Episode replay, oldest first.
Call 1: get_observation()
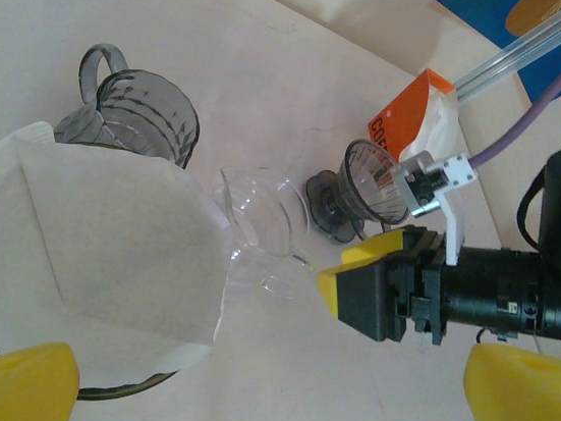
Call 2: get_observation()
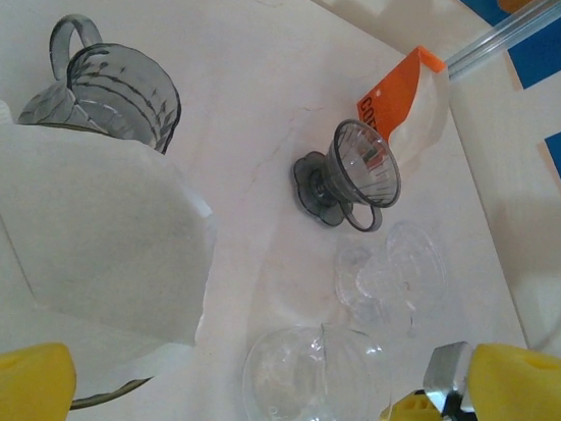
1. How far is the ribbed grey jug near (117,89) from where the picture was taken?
12 inches.
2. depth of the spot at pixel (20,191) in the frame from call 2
6 inches.
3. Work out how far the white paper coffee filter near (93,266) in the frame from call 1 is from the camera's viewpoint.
8 inches.
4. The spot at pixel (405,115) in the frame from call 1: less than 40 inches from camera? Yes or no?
Yes.
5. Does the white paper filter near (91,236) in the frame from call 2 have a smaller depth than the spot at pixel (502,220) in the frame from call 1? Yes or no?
Yes.
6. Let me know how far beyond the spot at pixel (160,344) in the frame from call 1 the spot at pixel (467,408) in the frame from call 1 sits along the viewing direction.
14 inches.
